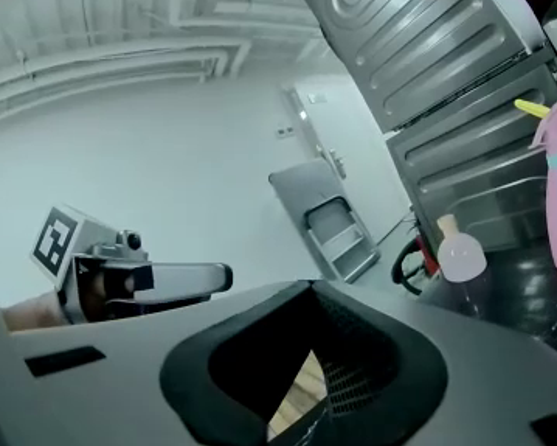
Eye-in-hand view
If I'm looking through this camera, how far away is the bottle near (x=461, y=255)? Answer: That's 0.32 m.
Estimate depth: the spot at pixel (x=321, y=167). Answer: 2.17 m or so.
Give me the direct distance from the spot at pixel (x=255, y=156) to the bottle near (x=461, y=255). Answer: ~1.98 m
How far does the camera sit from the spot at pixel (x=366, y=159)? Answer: About 2.56 m.
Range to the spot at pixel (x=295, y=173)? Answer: Its depth is about 2.02 m.
